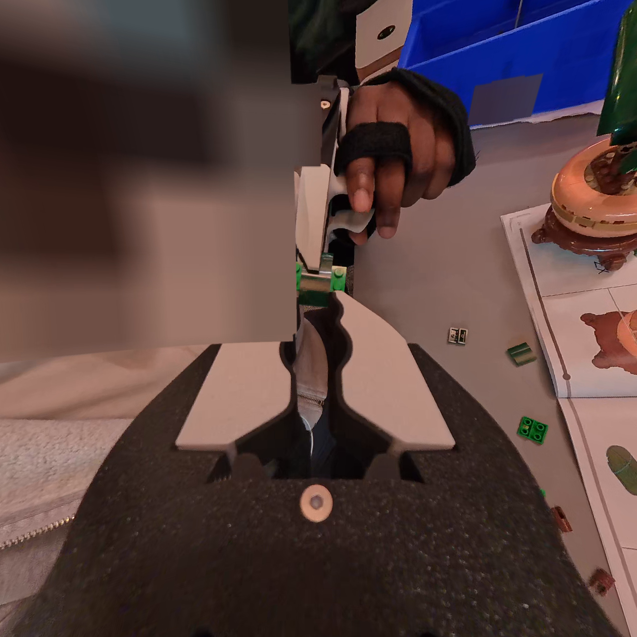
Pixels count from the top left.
Question: If I'm looking through this camera, how far away is the instruction booklet at <585, 310>? Write numbers in words.
Answer: Twenty-three centimetres.

Question: Depth reading at the surface at <317, 57>? Write numbers in words.
Answer: Seventy-one centimetres.

Question: What's the z-distance of the surface at <112, 431> from the camera? Write numbers in words.
Answer: Twenty-two centimetres.

Question: What depth would a depth sensor at the camera report for the surface at <537, 579>? Write numbers in words.
Answer: Four centimetres.

Question: Give me the depth of the surface at <604, 7>. Write numbers in words.
Answer: Twenty-two centimetres.

Question: Estimate the true distance between the surface at <96, 439> and the surface at <451, 13>. Write numbers in words.
Answer: Sixty-eight centimetres.

Question: The surface at <96, 439> is how far from the camera? Write numbers in words.
Answer: Twenty-one centimetres.

